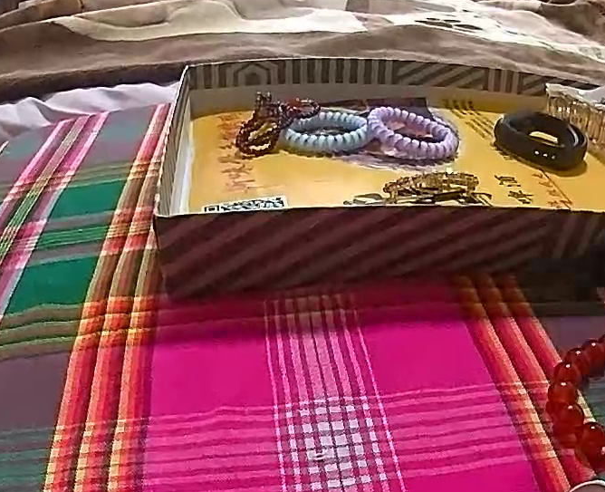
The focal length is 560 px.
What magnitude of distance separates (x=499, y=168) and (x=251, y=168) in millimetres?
137

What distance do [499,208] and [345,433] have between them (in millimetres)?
102

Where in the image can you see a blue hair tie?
(329, 132)

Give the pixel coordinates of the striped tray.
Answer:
(433, 239)

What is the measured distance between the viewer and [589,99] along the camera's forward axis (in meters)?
0.360

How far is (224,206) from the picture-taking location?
261 mm

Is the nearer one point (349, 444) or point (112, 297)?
point (349, 444)

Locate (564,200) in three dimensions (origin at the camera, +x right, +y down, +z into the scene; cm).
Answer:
(13.8, -3.2, 28.0)

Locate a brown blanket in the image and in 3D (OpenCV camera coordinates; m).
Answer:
[342,22], at (0.057, -0.410, 0.950)

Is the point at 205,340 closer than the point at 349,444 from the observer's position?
No

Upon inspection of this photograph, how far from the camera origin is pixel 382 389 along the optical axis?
0.166 metres

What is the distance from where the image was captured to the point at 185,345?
18.4 centimetres

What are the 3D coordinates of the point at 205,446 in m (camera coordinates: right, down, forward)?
(-0.028, 0.055, 0.148)

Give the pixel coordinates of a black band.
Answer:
[542,139]

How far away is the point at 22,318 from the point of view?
0.201m

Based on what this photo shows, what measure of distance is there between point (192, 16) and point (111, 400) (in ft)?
2.870

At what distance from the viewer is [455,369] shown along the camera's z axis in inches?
6.85

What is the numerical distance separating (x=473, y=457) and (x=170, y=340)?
0.107 m

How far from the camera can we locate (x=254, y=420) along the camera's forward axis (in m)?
0.156

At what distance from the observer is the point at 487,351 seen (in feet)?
0.597
